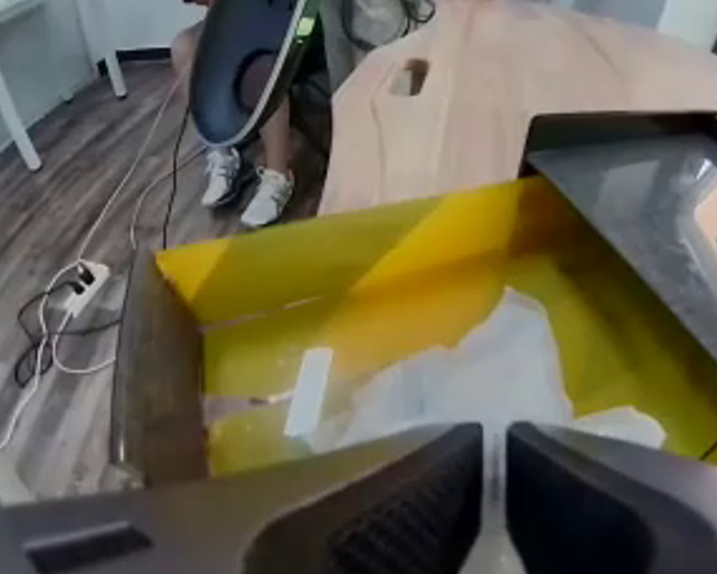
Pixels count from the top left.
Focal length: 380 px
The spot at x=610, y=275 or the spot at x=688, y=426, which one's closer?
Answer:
Of the spot at x=688, y=426 and the spot at x=610, y=275, the one in front from the camera's view is the spot at x=688, y=426.
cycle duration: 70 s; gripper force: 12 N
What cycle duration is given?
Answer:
The cycle duration given is 70 s.
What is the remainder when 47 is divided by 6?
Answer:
The remainder is 5
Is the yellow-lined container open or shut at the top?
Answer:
Open at the top
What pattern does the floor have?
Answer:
The floor has a grey wood-grain plank pattern.
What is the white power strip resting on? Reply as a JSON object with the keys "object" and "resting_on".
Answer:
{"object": "white power strip", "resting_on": "floor"}
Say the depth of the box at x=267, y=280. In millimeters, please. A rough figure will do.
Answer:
Seen from the camera, the box at x=267, y=280 lies at a depth of 167 millimeters.
